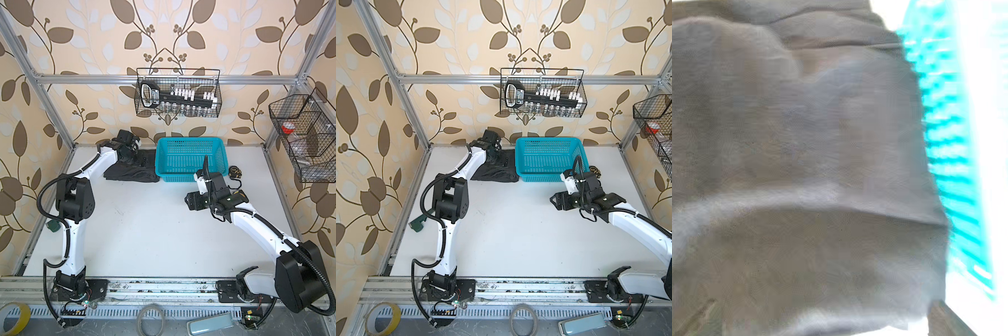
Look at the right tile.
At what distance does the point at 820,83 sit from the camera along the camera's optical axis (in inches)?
5.58

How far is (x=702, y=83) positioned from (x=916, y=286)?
0.161m

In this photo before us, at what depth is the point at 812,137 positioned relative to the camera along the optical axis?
5.72 inches

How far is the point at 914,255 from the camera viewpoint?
148 mm

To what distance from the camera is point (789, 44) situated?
0.153 metres

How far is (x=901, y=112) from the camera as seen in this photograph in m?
0.154

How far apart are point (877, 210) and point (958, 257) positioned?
5.7cm

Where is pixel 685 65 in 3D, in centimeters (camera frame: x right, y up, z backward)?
(-8.1, 5.0, -12.5)

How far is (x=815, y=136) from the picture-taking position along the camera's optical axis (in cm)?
14.6

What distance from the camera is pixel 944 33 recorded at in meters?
0.121

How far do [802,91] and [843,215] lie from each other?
0.073 meters

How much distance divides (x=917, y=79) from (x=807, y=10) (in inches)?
3.26

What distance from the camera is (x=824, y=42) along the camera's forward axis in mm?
153

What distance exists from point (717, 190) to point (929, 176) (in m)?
0.126

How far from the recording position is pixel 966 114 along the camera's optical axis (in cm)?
11.0

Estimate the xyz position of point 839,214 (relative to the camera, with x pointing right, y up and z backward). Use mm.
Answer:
(-1, -27, -151)

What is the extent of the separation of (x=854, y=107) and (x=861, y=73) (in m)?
0.019

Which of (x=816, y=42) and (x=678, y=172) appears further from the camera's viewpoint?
(x=816, y=42)

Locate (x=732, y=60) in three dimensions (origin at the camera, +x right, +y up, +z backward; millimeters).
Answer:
(-58, 54, -130)

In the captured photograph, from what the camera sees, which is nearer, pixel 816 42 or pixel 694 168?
pixel 694 168
